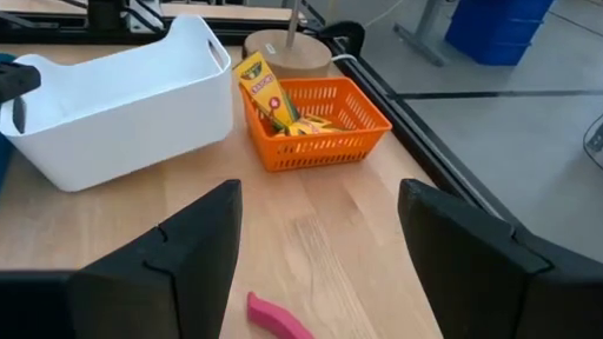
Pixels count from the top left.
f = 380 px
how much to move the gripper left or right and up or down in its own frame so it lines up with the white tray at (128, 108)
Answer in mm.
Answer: The in-plane displacement from the gripper axis to the white tray at (128, 108) amounts to 138 mm left and 39 mm down.
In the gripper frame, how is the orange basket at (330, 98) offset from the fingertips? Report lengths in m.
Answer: The gripper should go 0.050 m right, 0.086 m down and 0.393 m forward.
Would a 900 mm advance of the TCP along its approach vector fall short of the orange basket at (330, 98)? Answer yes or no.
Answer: no
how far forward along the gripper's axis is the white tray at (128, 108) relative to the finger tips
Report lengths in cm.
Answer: About 20.2 cm along the axis.
